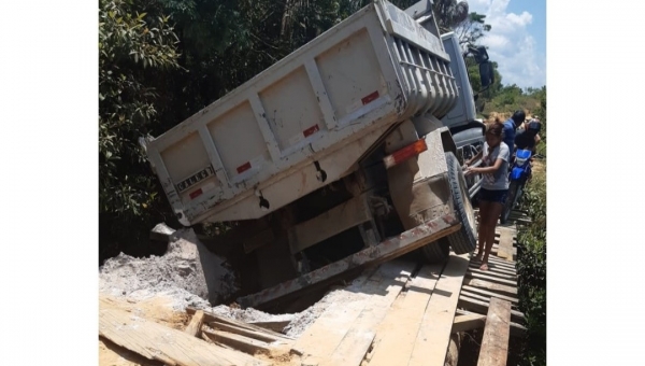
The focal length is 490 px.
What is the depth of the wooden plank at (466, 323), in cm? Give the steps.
Edges: (452, 324), (485, 320)
Physical span ≈ 20.3 cm
Span in pixels = √((485 - 452)² + (324 - 320)²) = 33 px
Depth = focal length · physical span / span in pixels = 490 · 20.3 / 33 = 301.4 cm
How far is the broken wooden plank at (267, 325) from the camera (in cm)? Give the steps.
Edges: (249, 323), (291, 321)
Physical span ≈ 26.0 cm
Span in pixels = √((291 - 249)² + (323 - 321)²) = 42 px
Depth = focal length · physical span / span in pixels = 490 · 26.0 / 42 = 303.3 cm
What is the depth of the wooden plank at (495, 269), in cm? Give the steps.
Edges: (467, 269), (516, 271)
Physical span ≈ 40.0 cm
Span in pixels = √((516 - 467)² + (271 - 269)²) = 49 px
Depth = focal length · physical span / span in pixels = 490 · 40.0 / 49 = 400.0 cm
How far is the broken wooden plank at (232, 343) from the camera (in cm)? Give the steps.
Edges: (202, 332), (270, 351)
Physical span ≈ 37.2 cm
Span in pixels = √((270 - 202)² + (351 - 332)²) = 71 px
Depth = focal length · physical span / span in pixels = 490 · 37.2 / 71 = 256.7 cm
